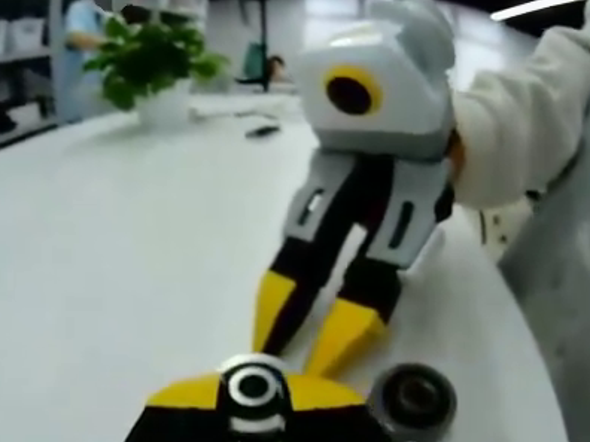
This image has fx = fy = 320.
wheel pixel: (254, 384)
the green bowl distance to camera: not in the image
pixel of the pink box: no pink box visible
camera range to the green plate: not in the image
